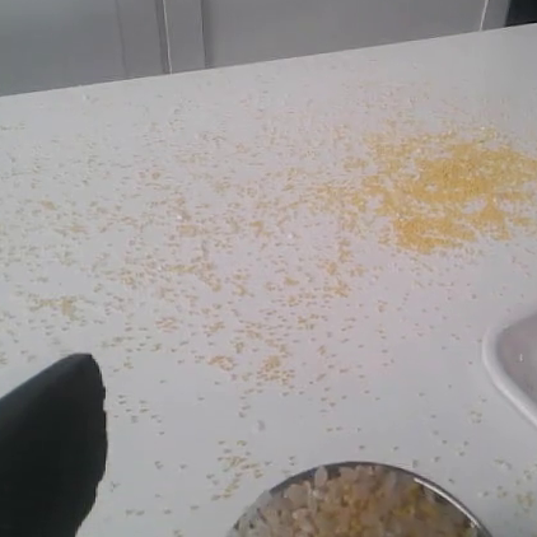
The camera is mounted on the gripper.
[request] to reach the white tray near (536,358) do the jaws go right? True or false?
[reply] true
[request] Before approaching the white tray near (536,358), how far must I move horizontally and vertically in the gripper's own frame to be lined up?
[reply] 9.1cm right and 8.6cm down
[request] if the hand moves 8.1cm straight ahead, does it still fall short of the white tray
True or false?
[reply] true
